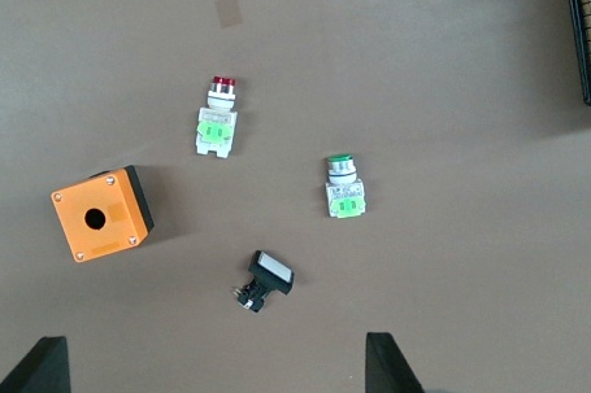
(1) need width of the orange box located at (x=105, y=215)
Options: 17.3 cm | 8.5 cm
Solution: 8.5 cm
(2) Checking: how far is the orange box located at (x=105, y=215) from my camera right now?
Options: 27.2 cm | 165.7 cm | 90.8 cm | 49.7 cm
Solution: 49.7 cm
